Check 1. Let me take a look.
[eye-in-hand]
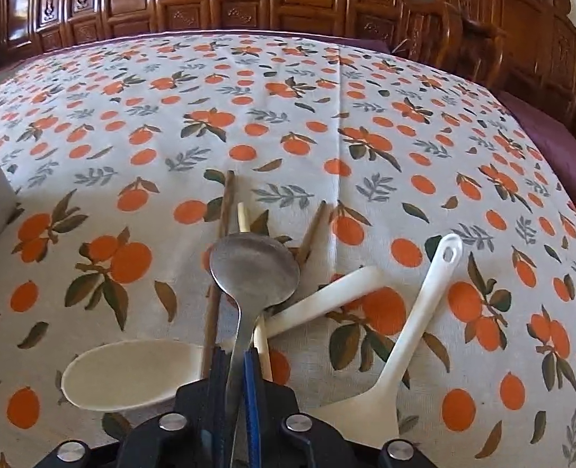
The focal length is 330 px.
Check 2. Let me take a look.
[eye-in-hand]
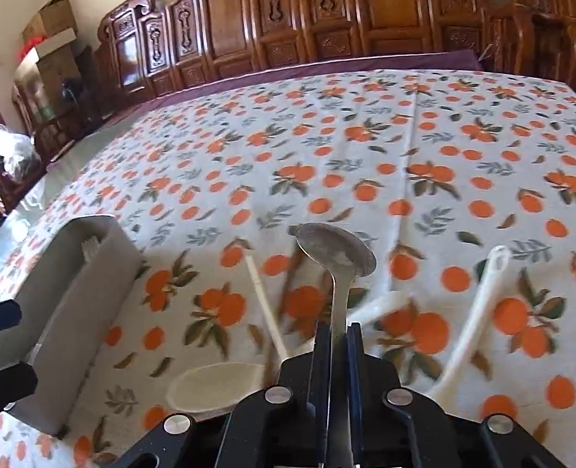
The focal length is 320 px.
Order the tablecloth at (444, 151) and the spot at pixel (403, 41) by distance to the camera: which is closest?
The tablecloth at (444, 151).
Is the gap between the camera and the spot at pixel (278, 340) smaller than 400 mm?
Yes.
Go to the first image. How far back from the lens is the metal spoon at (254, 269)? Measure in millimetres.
156 mm.
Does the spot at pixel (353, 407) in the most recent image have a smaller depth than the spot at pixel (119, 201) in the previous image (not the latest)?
Yes.
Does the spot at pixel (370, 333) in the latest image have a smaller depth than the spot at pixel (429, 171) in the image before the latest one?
Yes.
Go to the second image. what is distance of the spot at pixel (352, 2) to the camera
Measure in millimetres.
970 mm.
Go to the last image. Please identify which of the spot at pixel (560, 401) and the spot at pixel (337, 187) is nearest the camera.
The spot at pixel (560, 401).
